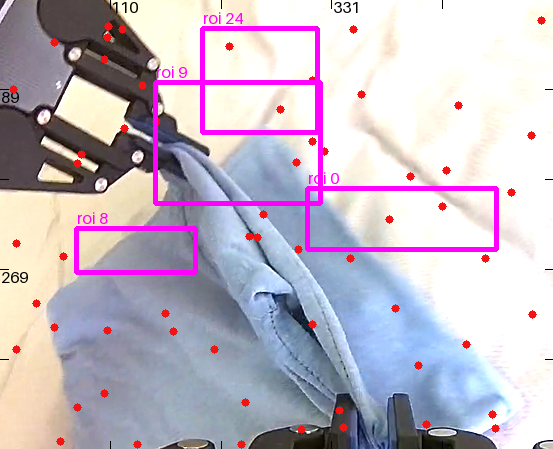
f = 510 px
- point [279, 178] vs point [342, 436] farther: Point [279, 178]
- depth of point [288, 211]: 12.2 inches
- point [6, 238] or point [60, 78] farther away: Point [6, 238]
